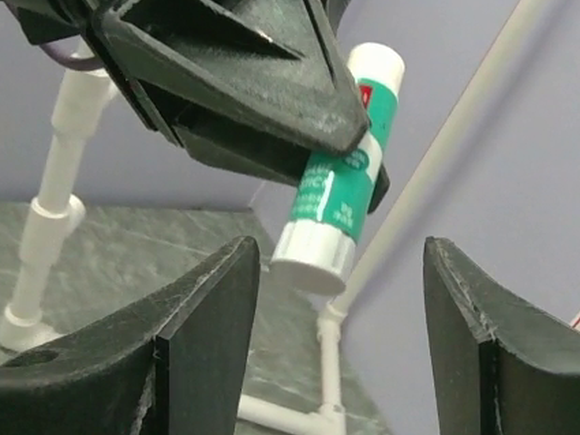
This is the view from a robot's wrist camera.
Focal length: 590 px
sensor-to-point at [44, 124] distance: 787mm
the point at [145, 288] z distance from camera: 801mm
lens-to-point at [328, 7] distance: 224mm
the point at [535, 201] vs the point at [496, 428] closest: The point at [496, 428]
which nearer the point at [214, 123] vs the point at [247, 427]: The point at [214, 123]
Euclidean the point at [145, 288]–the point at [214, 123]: 636mm
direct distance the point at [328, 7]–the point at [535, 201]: 503mm
